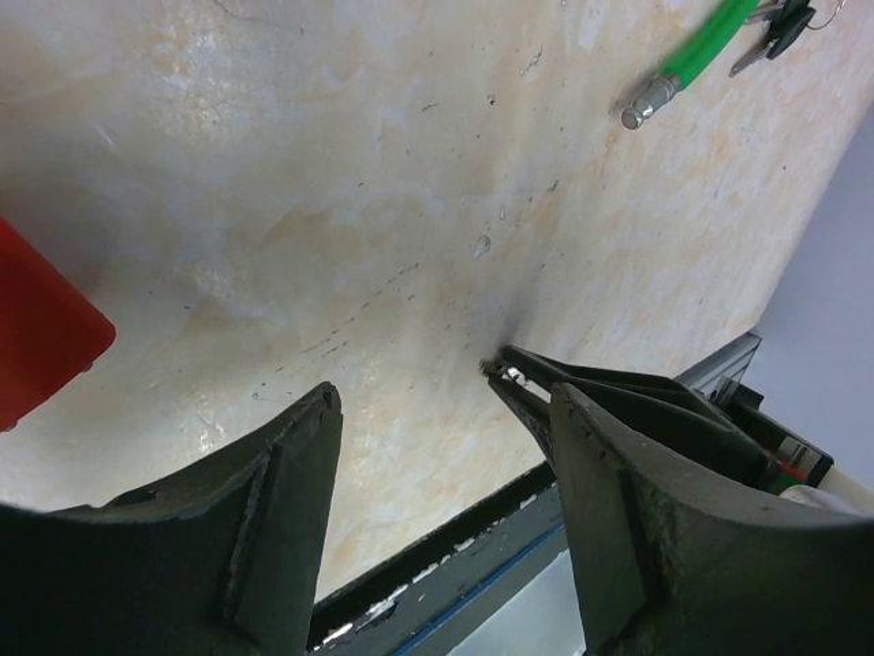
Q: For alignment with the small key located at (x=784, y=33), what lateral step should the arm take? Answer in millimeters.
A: 182 millimeters to the right.
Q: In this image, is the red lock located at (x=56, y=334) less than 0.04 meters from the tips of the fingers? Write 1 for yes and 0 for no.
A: 0
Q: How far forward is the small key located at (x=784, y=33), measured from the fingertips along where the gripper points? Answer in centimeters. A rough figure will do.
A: 23 centimeters.
